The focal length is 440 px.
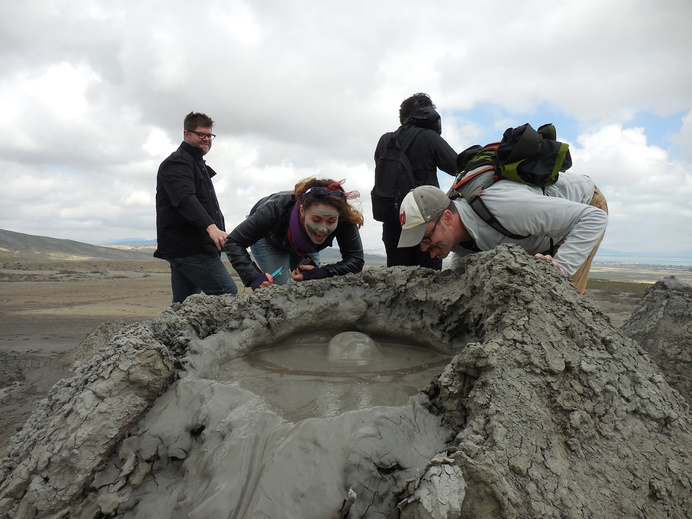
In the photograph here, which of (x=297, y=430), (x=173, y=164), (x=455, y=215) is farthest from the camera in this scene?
(x=173, y=164)

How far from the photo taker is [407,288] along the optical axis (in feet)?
8.27

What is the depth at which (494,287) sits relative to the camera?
195 cm

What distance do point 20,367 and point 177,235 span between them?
2.98 m

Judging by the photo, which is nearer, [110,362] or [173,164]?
[110,362]

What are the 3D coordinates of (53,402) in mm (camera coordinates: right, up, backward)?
(-1238, -604, -1875)

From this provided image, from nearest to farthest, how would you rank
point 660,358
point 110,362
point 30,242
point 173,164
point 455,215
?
point 110,362 → point 455,215 → point 660,358 → point 173,164 → point 30,242

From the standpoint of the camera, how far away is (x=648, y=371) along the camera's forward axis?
1857mm

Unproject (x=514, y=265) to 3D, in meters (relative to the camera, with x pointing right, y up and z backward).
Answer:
(0.74, -0.03, -1.94)

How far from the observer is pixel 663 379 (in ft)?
6.15

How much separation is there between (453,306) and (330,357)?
0.68 metres

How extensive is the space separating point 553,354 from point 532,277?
350mm

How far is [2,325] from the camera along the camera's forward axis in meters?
7.09

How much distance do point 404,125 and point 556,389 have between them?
2369 mm

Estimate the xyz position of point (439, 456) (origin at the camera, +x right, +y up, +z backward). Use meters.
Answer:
(0.29, -0.62, -1.39)

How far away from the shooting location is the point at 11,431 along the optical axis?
3287 mm

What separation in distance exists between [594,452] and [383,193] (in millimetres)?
2169

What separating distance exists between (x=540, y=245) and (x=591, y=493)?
4.17ft

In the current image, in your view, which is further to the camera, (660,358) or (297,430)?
(660,358)

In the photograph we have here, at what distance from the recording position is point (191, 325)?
2230mm

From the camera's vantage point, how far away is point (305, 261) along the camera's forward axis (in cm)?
323

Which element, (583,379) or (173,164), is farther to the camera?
(173,164)

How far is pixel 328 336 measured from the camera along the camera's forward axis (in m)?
2.56
